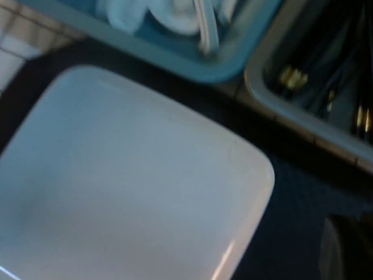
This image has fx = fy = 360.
**What is the distance between the spot at (142, 62) and the tray near (309, 188), measured point to point, in mm? Number only.**
207

**Tell me the distance between the spot at (33, 153) and the spot at (185, 176). [mm] Number only.**
142

**what depth is the spot at (203, 60) at
[mm] Number only.**
366

**Distance of the tray near (309, 188) from the lens, in mm? Number only.**
348

**Distance of the spot at (317, 128) relative to the spot at (299, 112), in mm? Number only.**
19

**What distance is there between the spot at (53, 263) and the spot at (203, 60), in mm? Number only.**
238

**Tell me the distance from the camera to the spot at (185, 176). [mm] Number only.**
350

